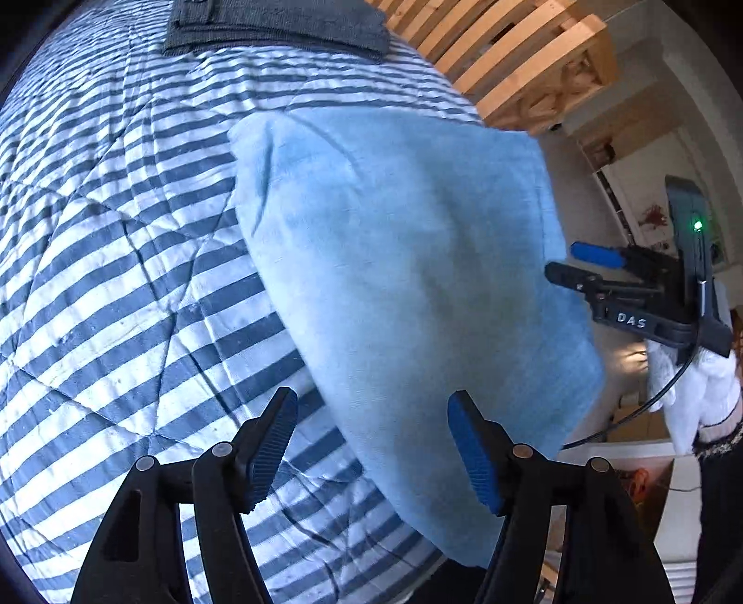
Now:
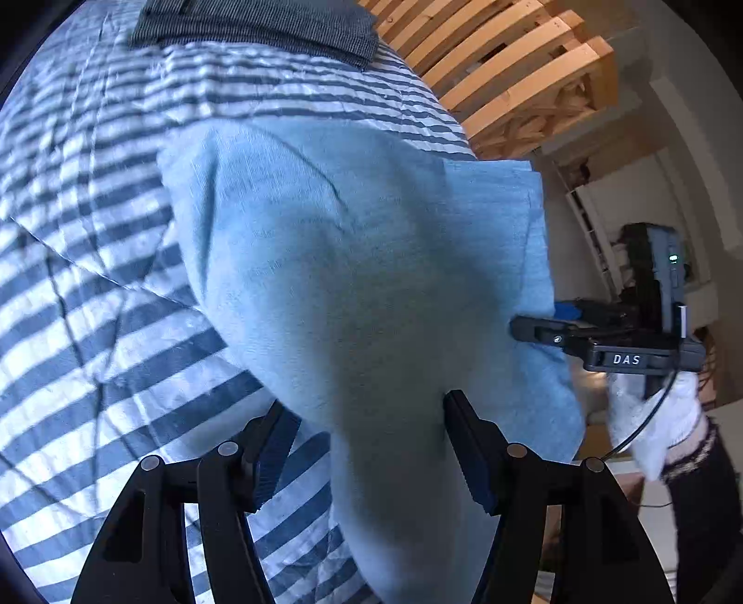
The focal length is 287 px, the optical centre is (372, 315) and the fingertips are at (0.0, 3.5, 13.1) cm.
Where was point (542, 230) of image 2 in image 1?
[548, 186]
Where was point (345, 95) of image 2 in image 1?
[366, 86]
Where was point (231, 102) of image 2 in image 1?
[269, 98]
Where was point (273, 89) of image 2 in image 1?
[303, 85]
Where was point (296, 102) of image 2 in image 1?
[325, 95]
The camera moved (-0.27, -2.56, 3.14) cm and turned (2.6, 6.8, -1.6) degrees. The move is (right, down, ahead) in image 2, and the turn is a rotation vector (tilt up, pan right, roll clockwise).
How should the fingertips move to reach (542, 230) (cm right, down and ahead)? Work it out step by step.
In image 1: (548, 186)
Lens distortion: too large to triangulate
Estimated depth ≈ 17.0 cm
Right of the camera ≈ 12.1 cm
Down from the camera ≈ -6.0 cm
Offset = (right, down, depth) - fingertips = (12.1, -6.0, 17.0) - (0.0, 3.5, 13.1) = (12.1, -9.5, 3.9) cm
Between the fingers? no
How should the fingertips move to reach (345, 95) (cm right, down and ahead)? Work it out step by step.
In image 1: (366, 86)
Lens distortion: too large to triangulate
Estimated depth ≈ 19.1 cm
Right of the camera ≈ -2.3 cm
Down from the camera ≈ -18.8 cm
Offset = (right, down, depth) - fingertips = (-2.3, -18.8, 19.1) - (0.0, 3.5, 13.1) = (-2.3, -22.3, 6.0) cm
Between the fingers? no
